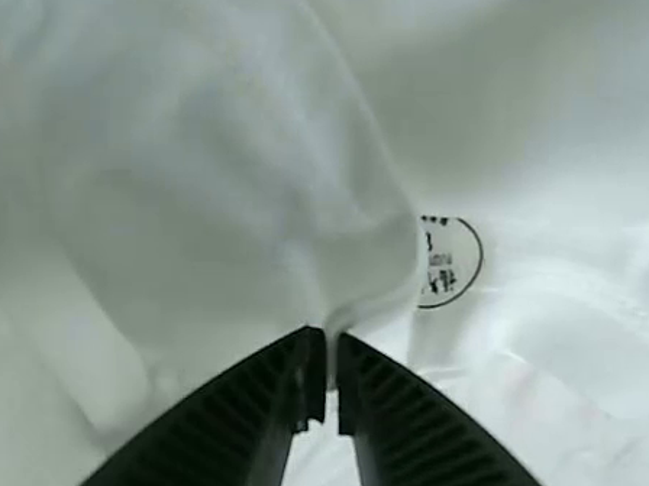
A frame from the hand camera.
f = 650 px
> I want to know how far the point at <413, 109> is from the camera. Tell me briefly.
Around 0.14m.
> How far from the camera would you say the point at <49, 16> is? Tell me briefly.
Around 0.13m.
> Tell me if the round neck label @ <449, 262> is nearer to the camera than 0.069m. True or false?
false
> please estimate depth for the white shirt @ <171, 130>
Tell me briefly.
Maybe 0.14m.
